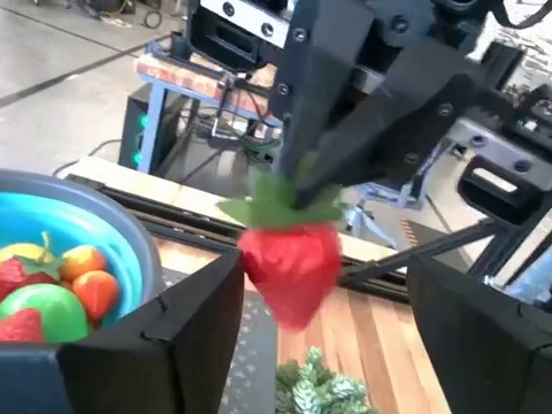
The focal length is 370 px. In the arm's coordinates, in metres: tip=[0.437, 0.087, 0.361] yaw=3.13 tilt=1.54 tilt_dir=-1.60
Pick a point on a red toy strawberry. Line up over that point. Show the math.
Red toy strawberry: pixel (289, 270)
Spot straight below the gripper: (328, 275)
Gap right in the image ≈ -0.013 m
Gap up in the image ≈ -0.005 m
Image right, in the arm's axes = (cos(yaw), sin(yaw)) = (cos(3.13), sin(3.13)) = (-1.000, 0.012)
Image up, in the arm's axes = (-sin(yaw), cos(yaw)) = (-0.012, -1.000)
Move = gap right × image right + gap up × image up = -0.013 × (-1.000, 0.012) + (-0.005) × (-0.012, -1.000) = (0.013, 0.005) m
Goal = tip + move = (0.437, 0.087) + (0.013, 0.005) = (0.450, 0.092) m
Distance to move = √(0.013² + 0.005²) = 0.014 m
Already lined up (within 0.02 m)? 0.014 < 0.02, so yes
